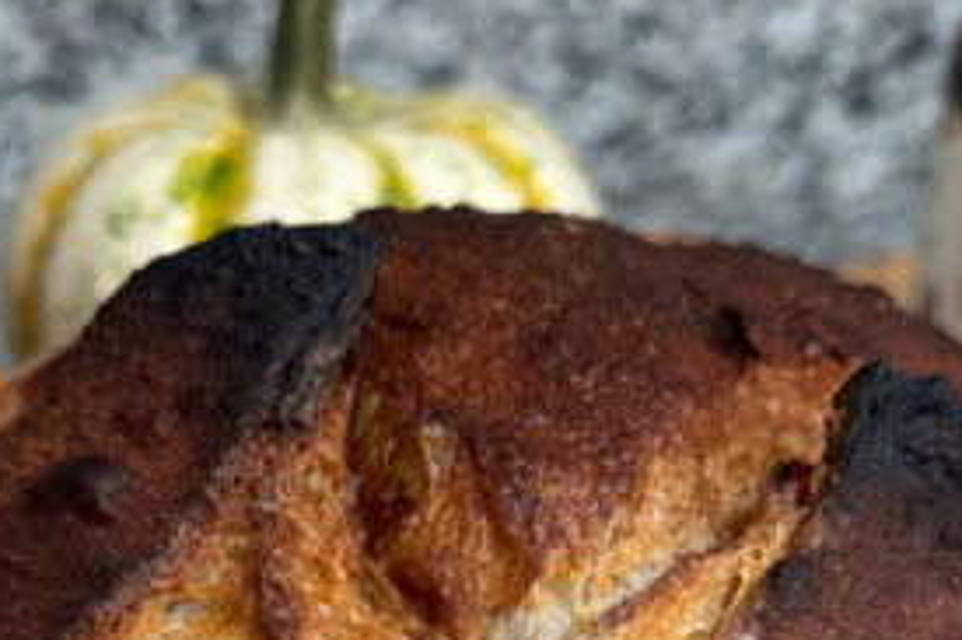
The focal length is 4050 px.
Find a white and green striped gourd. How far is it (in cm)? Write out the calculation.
Location: (260, 155)
Edge pixels: (8, 232), (519, 106)
Span in the image = sqrt((519 - 8)^2 + (232 - 106)^2) = 526 px
Real span: about 8.1 cm
Depth = focal length * real span / span in the image = 4050 * 8.1 / 526 = 62.4 cm
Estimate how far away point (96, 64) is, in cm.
82.0
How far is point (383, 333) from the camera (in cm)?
47.5
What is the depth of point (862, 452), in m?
0.451
